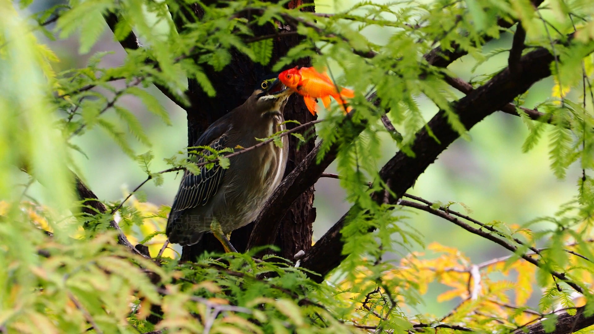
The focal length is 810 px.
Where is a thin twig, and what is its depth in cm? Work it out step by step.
Pixel: (489, 237)
Edges: (402, 200), (582, 289)
Size in pixels = sqrt((582 - 402)**2 + (289 - 200)**2) = 201 px
Real size ~ 30.1 cm
Depth = focal length * real size / size in pixels = 810 * 30.1 / 201 = 121.3 cm
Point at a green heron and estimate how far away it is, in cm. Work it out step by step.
Pixel: (242, 176)
Edges: (186, 245), (283, 85)
Size in pixels = sqrt((283 - 186)**2 + (245 - 85)**2) = 187 px
Real size ~ 38.1 cm
Depth = focal length * real size / size in pixels = 810 * 38.1 / 187 = 165.0 cm
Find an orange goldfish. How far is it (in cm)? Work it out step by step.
Pixel: (314, 87)
Edges: (280, 73), (351, 107)
Size in pixels = sqrt((351 - 280)**2 + (107 - 73)**2) = 79 px
Real size ~ 13.9 cm
Depth = focal length * real size / size in pixels = 810 * 13.9 / 79 = 142.5 cm
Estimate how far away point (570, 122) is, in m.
1.044
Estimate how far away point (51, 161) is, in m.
0.792
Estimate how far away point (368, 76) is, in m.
0.905
